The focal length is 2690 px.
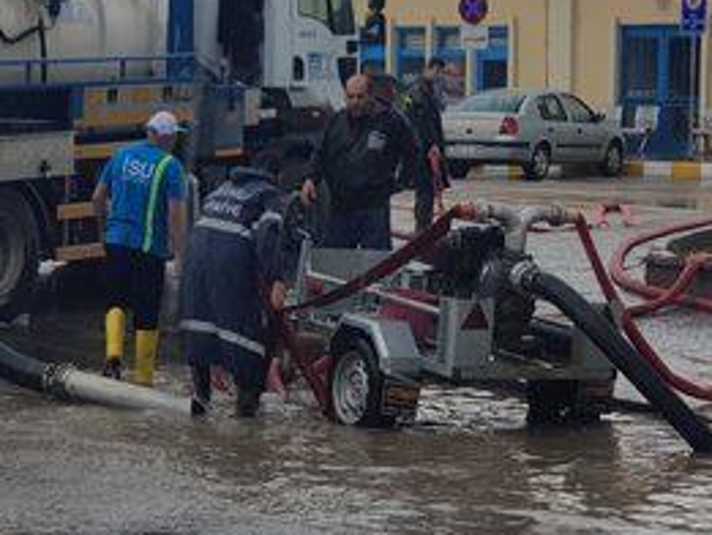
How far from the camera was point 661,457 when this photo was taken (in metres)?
13.6

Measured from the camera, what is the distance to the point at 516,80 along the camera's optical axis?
53.0 metres

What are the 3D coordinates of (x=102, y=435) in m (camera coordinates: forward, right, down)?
(13.94, -1.32, 0.87)

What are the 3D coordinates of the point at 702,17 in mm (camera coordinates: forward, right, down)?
(45999, 5915, -4265)

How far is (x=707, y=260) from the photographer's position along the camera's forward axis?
1941 centimetres

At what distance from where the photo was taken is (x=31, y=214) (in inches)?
789

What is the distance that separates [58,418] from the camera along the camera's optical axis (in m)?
14.6

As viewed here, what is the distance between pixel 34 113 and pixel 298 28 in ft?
11.9

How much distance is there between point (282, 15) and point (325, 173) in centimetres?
623

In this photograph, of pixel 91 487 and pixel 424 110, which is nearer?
pixel 91 487

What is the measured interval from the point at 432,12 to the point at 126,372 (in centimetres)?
3791

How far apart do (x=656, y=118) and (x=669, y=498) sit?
3794 centimetres

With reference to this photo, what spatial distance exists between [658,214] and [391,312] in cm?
1697

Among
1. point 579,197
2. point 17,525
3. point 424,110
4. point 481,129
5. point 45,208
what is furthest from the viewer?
point 481,129

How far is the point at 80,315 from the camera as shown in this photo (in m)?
20.8

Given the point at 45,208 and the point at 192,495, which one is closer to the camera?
the point at 192,495

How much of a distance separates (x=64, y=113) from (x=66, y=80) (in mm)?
253

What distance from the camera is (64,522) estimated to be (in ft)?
36.0

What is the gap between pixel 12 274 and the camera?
1986 cm

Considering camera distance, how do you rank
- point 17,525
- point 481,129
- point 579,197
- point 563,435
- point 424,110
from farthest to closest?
point 481,129
point 579,197
point 424,110
point 563,435
point 17,525

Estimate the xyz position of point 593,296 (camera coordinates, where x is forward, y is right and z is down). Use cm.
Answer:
(2009, 177, 21)

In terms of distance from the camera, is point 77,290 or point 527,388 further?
point 77,290

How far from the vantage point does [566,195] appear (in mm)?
35988
